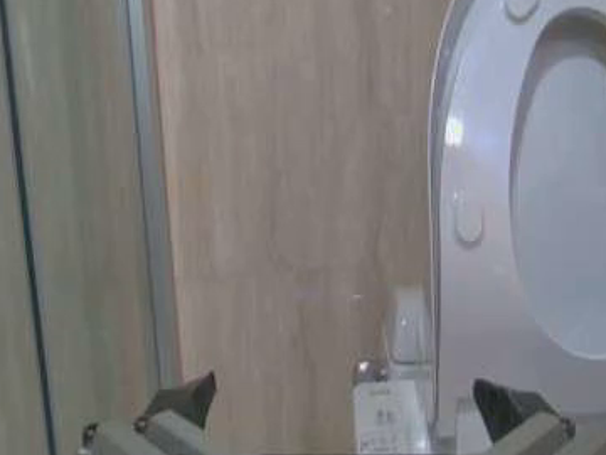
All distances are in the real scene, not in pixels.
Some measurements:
The distance of the spot at (300,112) from the spot at (419,135) is about 20.6 cm.
The distance of the spot at (590,300) from the spot at (532,122) is about 18.1 cm.
The distance of the spot at (318,64) from the spot at (593,206) is about 46.4 cm.
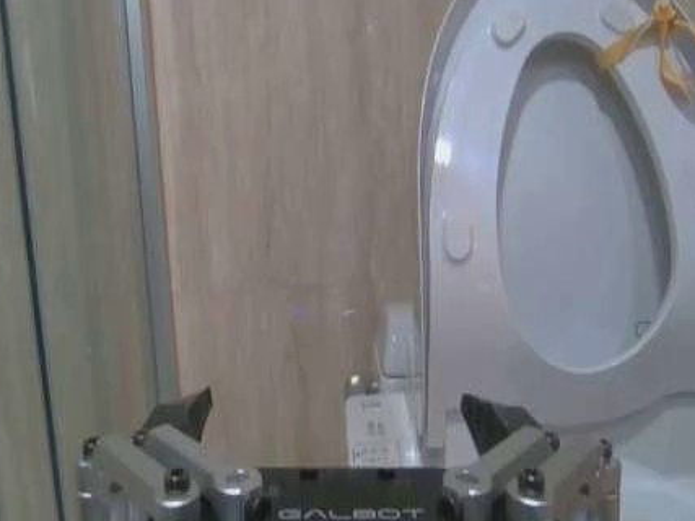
The distance of the spot at (622,363) from the spot at (52,13) is about 80.8 cm.
The distance of the spot at (201,197) from the spot at (354,175) is about 27.7 cm.
The distance of the spot at (521,183) from the spot at (34,394) is about 62.3 cm.
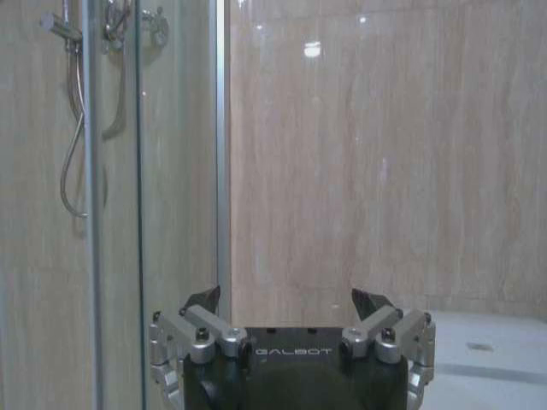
The distance of the spot at (457,32) from the spot at (404,133) is about 24.0 cm.
The distance of the spot at (25,266) from the spot at (416,229) is about 131.8 cm.
The distance of the spot at (338,48) from the spot at (512,247) is about 62.2 cm.
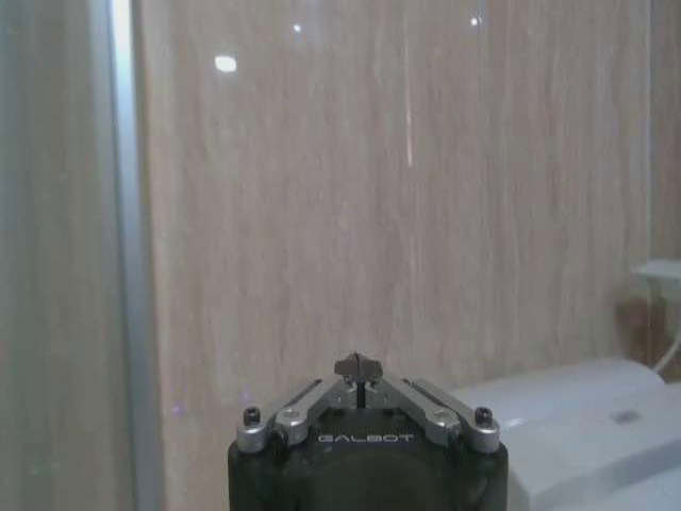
The distance of the spot at (347,287) from the spot at (439,81) is about 32.9 cm.
The distance of the spot at (50,84) from the spot at (593,257) is about 98.2 cm.
The distance of the spot at (472,278) from the spot at (23,150) is about 69.0 cm.
